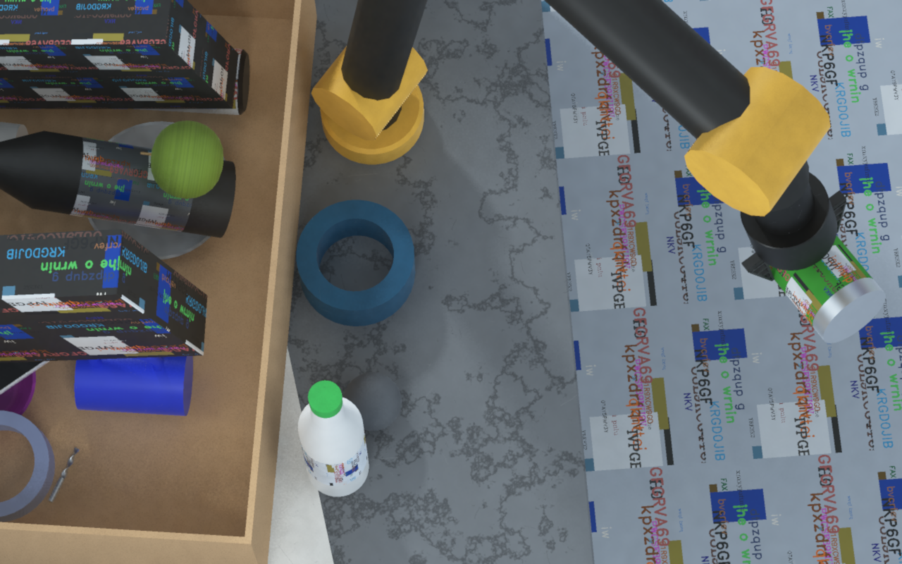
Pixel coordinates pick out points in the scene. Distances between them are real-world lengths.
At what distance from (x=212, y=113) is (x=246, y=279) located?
6.87 inches

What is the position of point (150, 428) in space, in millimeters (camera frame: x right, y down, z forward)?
(-293, 142, 2549)

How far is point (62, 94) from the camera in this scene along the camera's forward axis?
2566 mm

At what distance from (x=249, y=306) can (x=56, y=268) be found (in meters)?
0.353

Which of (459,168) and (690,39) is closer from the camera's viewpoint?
(690,39)

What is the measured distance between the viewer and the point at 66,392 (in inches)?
100.88

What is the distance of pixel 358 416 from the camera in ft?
7.879

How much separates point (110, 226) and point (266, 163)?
0.169m

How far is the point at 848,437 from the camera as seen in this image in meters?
3.356

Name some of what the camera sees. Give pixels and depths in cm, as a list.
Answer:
- bottle (332, 441): 237.8 cm

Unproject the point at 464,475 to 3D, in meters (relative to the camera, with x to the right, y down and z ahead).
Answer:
(0.013, 0.187, 2.536)

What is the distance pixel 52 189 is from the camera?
2.485 meters

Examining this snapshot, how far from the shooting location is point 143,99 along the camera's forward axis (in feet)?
8.393

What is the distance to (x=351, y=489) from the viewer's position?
2.516 m

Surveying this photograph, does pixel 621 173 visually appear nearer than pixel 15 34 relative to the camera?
No

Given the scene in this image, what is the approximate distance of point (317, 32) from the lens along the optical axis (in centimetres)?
269.5

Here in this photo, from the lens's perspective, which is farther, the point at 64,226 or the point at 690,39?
the point at 64,226

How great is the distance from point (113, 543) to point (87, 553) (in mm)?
57
